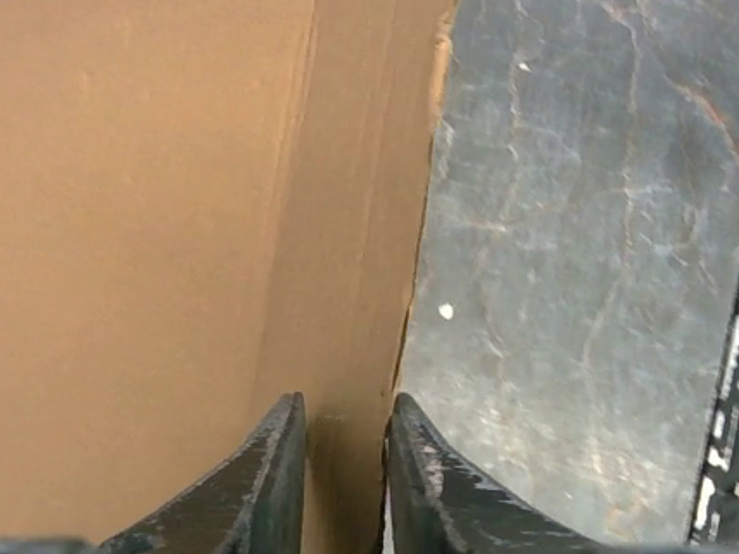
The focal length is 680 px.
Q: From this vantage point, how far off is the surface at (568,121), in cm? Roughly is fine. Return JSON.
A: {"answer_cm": 40}
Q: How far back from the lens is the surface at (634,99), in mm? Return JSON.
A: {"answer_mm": 406}
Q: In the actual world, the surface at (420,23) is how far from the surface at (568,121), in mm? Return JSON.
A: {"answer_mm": 244}
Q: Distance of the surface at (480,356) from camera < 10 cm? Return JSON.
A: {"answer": false}
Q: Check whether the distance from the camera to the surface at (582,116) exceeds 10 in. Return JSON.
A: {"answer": true}
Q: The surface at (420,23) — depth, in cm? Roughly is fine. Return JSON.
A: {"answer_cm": 17}
